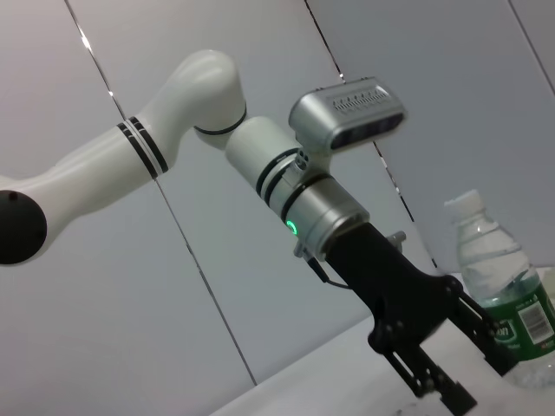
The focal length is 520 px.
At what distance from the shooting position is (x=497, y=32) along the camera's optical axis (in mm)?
655

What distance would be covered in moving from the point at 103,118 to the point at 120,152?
1.459ft

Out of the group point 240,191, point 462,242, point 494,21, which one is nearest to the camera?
point 462,242

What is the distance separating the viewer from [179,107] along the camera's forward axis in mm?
486

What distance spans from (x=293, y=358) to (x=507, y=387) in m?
0.46

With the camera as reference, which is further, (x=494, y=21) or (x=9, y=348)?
(x=9, y=348)

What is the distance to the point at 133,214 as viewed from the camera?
87.0 cm

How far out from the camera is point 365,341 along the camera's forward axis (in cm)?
81.4

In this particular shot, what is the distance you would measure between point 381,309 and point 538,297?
148mm

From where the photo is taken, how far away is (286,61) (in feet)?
3.20

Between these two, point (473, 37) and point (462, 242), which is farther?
point (473, 37)

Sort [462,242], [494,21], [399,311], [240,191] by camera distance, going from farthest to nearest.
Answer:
1. [240,191]
2. [494,21]
3. [462,242]
4. [399,311]

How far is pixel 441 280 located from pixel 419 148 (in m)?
0.52

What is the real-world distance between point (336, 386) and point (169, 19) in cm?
66.7

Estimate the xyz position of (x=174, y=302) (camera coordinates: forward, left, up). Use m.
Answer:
(0.867, 0.179, -0.153)

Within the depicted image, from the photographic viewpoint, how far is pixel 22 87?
849 millimetres

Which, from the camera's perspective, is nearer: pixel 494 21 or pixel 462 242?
pixel 462 242

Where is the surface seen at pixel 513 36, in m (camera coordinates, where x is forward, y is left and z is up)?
(0.637, -0.277, 0.208)

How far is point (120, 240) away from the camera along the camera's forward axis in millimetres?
858

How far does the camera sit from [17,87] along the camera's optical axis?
0.85 meters

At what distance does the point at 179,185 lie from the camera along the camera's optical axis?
0.90 metres

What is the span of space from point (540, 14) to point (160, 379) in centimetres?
73.3

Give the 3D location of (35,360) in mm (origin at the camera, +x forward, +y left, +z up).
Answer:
(799, 373, -229)
